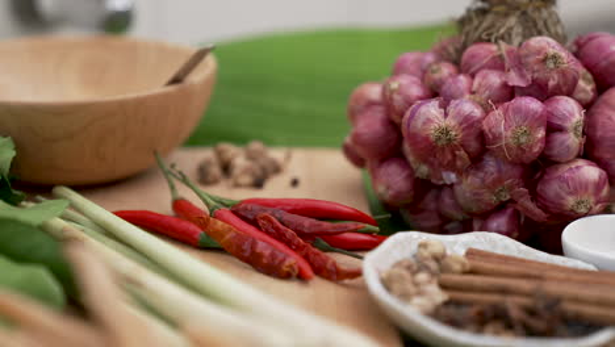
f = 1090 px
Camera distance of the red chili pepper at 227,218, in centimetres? Depth: 55.2 cm.
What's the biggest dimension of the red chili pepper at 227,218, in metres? It comes to about 0.100 m.
